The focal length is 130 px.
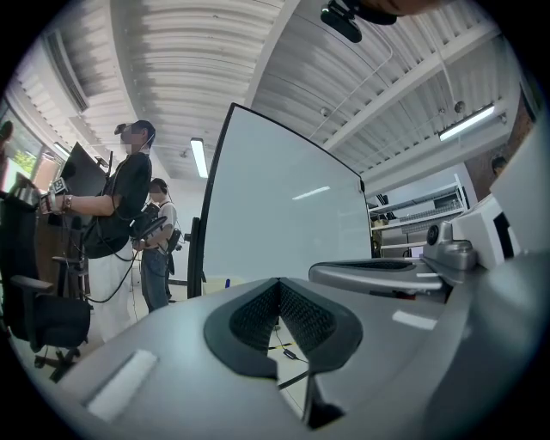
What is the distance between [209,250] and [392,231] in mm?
4630

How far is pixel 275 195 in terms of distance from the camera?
20.20 inches

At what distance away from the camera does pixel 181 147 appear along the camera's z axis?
221.9 centimetres

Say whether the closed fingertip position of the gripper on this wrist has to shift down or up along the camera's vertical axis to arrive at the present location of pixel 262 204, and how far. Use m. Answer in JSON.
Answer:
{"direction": "up", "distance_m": 0.105}

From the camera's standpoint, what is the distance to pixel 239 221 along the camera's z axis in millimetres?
414

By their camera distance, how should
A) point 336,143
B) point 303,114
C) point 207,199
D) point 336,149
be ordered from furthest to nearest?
point 336,149 > point 336,143 > point 303,114 > point 207,199

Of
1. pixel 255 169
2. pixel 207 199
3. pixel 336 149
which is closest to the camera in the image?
pixel 207 199

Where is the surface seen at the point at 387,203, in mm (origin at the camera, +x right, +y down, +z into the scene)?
(5166, -729, 4932)

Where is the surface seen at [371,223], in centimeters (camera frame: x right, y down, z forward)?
(218.6, 11.5, 257.6)

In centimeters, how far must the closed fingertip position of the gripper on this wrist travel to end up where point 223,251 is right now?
30.8

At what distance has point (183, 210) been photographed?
305.8 centimetres

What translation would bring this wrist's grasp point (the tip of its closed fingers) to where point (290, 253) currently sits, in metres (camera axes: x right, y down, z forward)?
(0.047, 0.081, 0.386)

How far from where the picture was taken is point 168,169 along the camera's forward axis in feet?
9.735

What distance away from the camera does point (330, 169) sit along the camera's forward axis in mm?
797

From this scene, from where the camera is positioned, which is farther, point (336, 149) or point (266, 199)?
point (336, 149)

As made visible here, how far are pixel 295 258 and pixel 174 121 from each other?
9.238 ft

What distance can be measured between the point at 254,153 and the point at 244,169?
101 millimetres

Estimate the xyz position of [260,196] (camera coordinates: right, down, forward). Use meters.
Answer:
(-0.057, -0.084, 0.477)

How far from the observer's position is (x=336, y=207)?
29.26 inches

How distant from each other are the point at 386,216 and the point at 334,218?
632.0cm

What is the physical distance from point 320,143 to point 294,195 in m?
2.282

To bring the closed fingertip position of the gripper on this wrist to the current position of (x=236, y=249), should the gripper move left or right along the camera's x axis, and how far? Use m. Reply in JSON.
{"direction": "left", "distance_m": 0.131}

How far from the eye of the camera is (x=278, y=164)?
1.822 feet

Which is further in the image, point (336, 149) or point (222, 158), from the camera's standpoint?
point (336, 149)

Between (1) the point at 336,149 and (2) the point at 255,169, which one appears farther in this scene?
(1) the point at 336,149

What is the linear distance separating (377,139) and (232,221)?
296.4 centimetres

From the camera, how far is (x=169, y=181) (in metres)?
3.045
